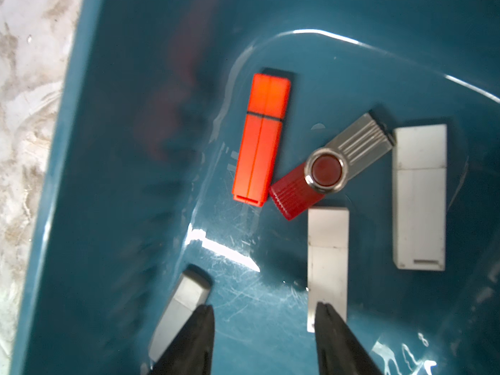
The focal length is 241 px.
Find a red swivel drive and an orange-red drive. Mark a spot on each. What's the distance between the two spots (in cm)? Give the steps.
Red swivel drive: pixel (328, 167), depth ≈ 10.1 cm
Orange-red drive: pixel (260, 140), depth ≈ 10.8 cm
Difference in the image plane ≈ 3.1 cm
Depth difference = 10.8 - 10.1 = 0.7 cm
Distance = sqrt(difference in the image plane^2 + depth difference^2) = sqrt(3.1^2 + 0.7^2) = 3.2 cm
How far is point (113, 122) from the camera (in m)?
0.072
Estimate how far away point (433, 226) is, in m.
0.097
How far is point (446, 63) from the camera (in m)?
0.093
